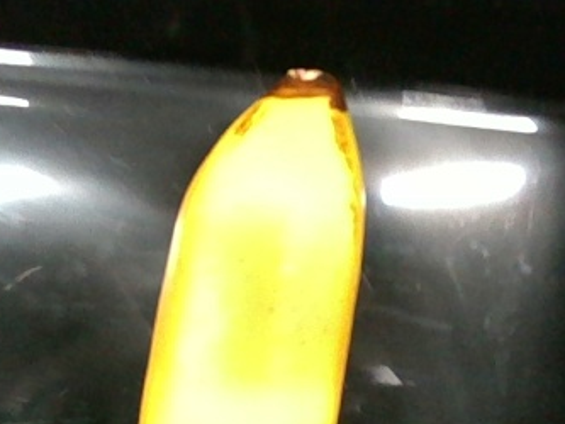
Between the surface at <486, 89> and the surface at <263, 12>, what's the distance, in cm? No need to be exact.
I get 6cm.

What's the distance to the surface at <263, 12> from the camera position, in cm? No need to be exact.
It's 14cm away.

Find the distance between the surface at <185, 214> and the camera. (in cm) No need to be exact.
It's roughly 11cm from the lens.

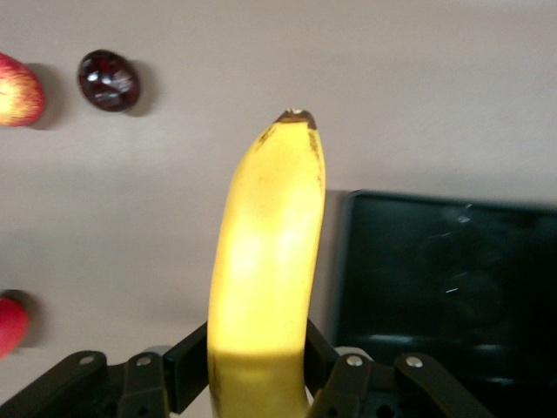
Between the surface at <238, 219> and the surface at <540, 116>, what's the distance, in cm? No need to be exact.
I get 41cm.

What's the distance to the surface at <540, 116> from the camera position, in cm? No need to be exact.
It's 37cm away.

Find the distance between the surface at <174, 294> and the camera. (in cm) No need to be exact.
It's roughly 42cm from the lens.

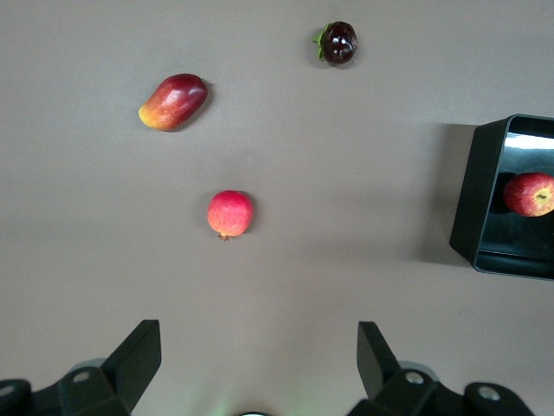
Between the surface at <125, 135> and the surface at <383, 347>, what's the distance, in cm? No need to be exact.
I get 60cm.

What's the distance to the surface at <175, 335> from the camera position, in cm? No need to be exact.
It's 67cm away.

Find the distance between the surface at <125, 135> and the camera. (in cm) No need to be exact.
It's roughly 60cm from the lens.

